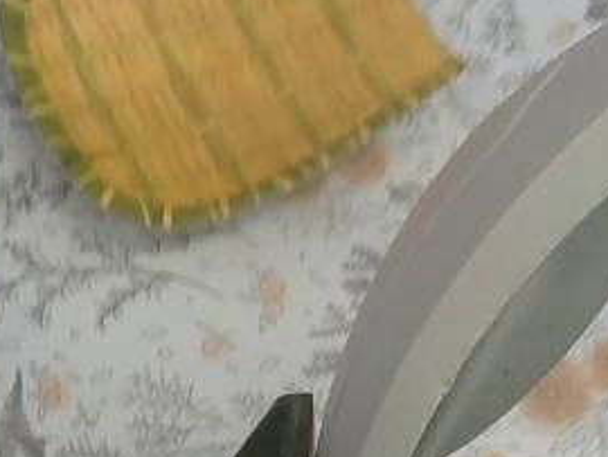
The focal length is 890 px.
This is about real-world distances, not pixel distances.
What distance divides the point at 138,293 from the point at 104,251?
0.089ft

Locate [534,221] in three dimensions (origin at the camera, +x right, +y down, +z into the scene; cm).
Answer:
(2.4, -0.1, 9.2)

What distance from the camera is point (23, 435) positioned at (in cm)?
40.7

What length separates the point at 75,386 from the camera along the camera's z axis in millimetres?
419

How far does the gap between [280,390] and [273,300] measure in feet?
0.15

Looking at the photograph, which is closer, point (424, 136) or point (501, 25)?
point (424, 136)

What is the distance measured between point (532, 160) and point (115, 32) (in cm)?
40.4

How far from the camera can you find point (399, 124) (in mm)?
492

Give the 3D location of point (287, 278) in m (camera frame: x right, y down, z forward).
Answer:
(-0.008, 0.026, 0.452)

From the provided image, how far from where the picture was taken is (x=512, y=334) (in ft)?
0.35

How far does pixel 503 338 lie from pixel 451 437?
0.045 ft

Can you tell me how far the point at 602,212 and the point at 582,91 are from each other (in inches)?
0.59

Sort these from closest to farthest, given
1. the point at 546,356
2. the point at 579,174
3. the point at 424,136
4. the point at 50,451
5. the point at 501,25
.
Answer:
the point at 579,174, the point at 546,356, the point at 50,451, the point at 424,136, the point at 501,25

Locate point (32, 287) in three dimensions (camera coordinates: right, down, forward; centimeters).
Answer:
(-13.0, 2.9, 43.1)

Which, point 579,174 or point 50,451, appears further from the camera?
point 50,451

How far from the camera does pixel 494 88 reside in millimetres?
509

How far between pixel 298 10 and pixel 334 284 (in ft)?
0.49

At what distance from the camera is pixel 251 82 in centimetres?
47.7

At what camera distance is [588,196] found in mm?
92

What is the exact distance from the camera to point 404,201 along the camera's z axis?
0.48 metres

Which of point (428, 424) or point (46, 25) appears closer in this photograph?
point (428, 424)

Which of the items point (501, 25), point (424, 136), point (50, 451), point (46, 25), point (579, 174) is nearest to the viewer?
point (579, 174)

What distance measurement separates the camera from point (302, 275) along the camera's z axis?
17.89 inches
